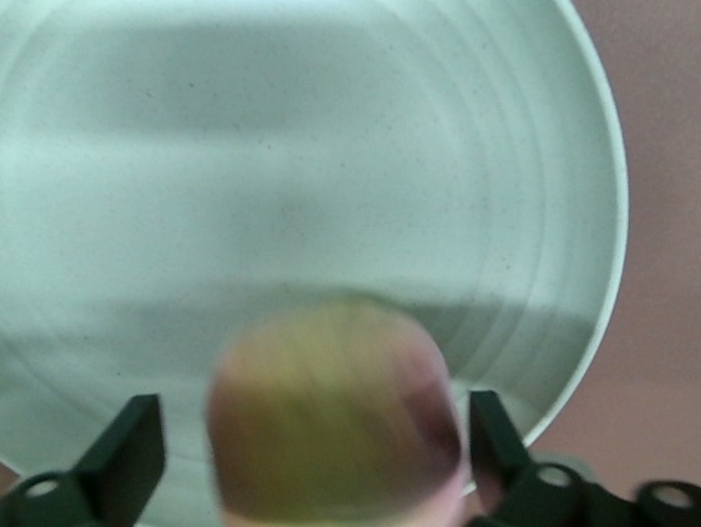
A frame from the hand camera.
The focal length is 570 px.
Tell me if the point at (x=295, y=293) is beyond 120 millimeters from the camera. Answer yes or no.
Yes
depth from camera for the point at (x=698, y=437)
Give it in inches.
Around 7.7 inches.
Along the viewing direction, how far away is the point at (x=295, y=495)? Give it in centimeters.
It's roughly 14.4 centimeters from the lens.
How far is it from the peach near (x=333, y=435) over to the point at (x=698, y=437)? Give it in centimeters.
Close to 13.3 centimeters.
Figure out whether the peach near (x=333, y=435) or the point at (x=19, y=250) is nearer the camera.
The peach near (x=333, y=435), by the look of it.
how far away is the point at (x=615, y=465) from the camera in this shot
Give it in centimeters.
The camera is 20.2 centimeters from the point at (x=615, y=465).
